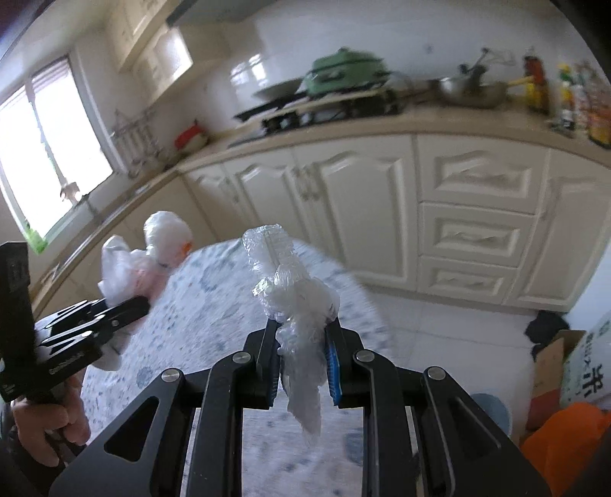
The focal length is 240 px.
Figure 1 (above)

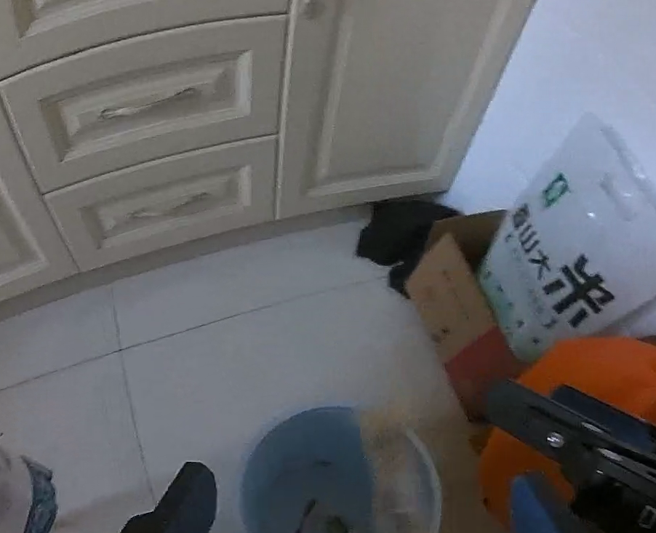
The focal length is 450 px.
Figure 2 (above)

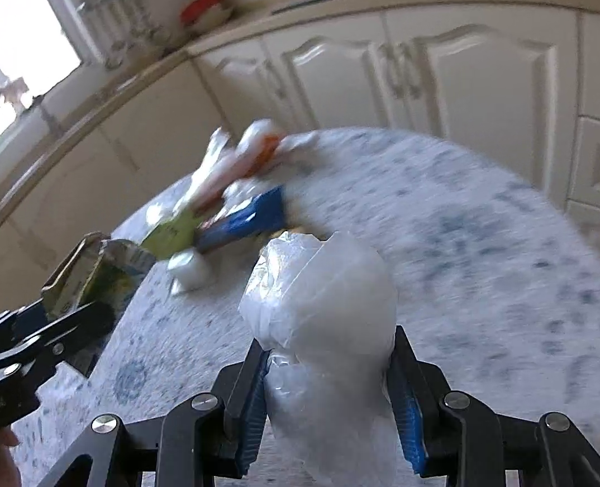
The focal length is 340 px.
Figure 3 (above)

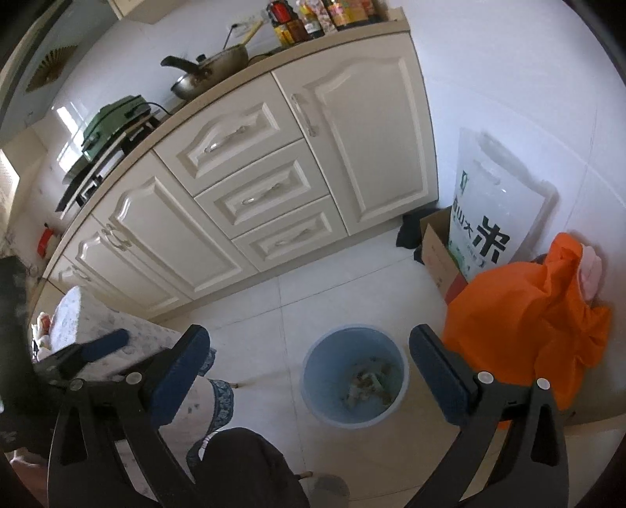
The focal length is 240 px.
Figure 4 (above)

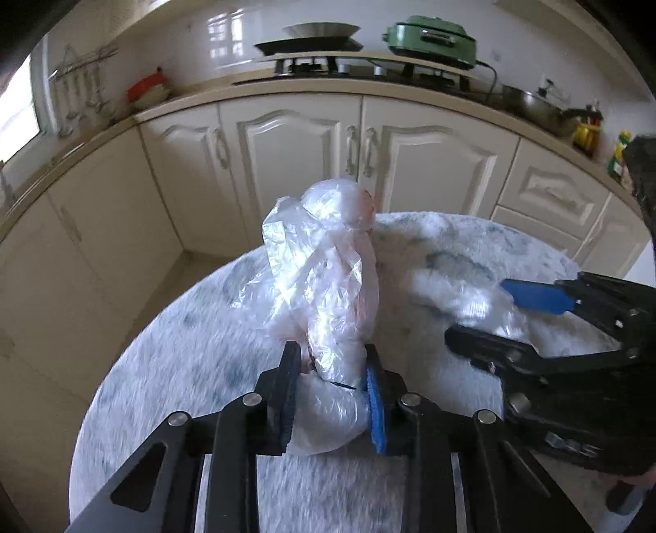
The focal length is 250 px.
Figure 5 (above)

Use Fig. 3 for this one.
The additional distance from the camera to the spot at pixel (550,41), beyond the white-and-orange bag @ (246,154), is 0.07m.
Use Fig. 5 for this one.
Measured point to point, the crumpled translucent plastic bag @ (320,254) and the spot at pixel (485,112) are 0.55m apart.
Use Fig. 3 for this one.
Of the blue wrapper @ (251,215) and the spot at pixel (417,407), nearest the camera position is the spot at pixel (417,407).
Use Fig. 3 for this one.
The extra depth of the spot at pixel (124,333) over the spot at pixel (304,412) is 0.17m.
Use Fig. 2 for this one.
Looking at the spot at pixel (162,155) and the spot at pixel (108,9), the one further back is the spot at pixel (162,155).
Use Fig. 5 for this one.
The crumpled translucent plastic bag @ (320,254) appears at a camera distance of 0.11m.
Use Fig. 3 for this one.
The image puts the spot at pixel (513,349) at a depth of 0.14m.
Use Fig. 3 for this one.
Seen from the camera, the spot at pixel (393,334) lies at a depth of 0.11m.
